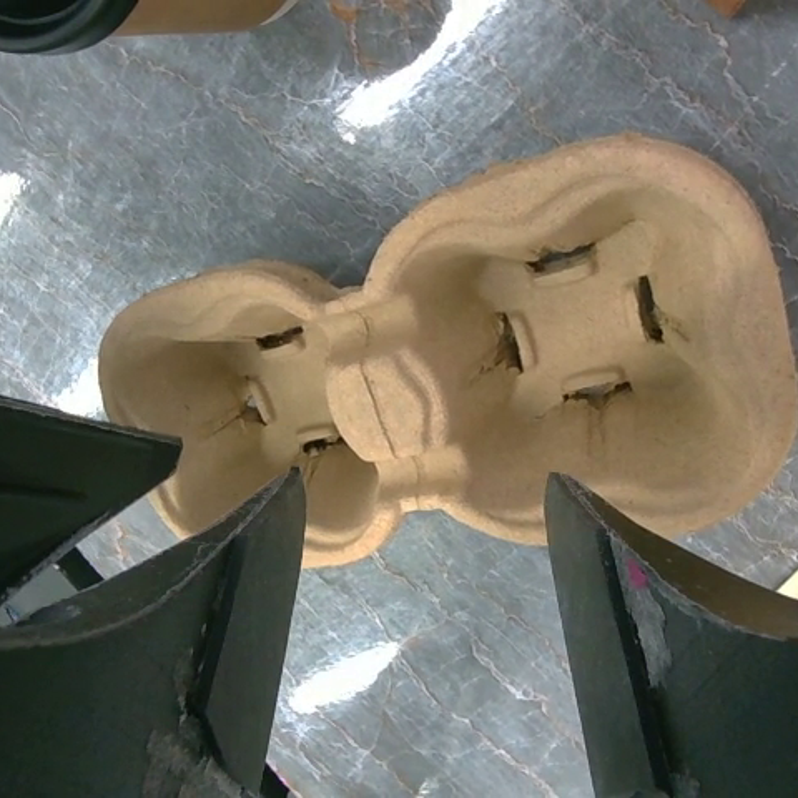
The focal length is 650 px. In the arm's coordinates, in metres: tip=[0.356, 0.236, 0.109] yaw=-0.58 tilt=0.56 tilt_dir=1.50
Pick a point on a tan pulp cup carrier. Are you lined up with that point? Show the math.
Tan pulp cup carrier: at (574, 315)
Where the gripper would land: (479, 402)
Gap right in the image ≈ 0.024 m
Gap up in the image ≈ 0.023 m
Image right, in the arm's axes = (cos(yaw), sin(yaw)) = (cos(-0.58), sin(-0.58)) = (0.836, -0.548)
Image up, in the arm's axes = (-sin(yaw), cos(yaw)) = (0.548, 0.836)
Move = gap right × image right + gap up × image up = 0.024 × (0.836, -0.548) + 0.023 × (0.548, 0.836) = (0.033, 0.006) m
Goal = tip + move = (0.356, 0.236) + (0.033, 0.006) = (0.389, 0.242) m
Length of the move = √(0.033² + 0.006²) = 0.034 m
Lined up (within 0.02 m)? 0.034 ≥ 0.02, so no
